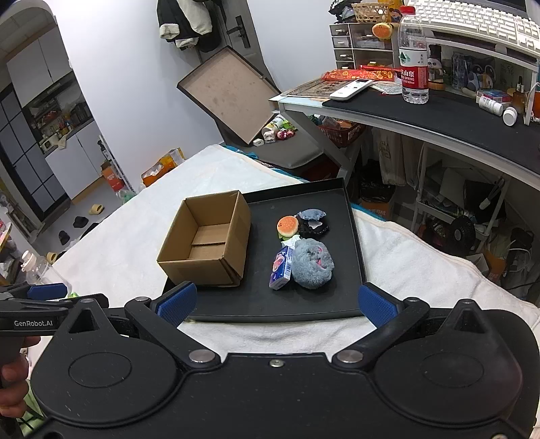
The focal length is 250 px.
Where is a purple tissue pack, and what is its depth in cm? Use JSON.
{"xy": [281, 268], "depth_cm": 45.1}
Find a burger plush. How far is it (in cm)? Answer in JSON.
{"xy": [287, 225], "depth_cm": 54.1}
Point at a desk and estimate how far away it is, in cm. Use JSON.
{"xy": [422, 111], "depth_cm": 39.7}
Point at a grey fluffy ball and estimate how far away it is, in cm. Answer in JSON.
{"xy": [311, 263], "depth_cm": 42.7}
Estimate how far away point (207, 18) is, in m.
1.078
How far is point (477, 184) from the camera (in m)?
0.643
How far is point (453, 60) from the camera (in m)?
0.436
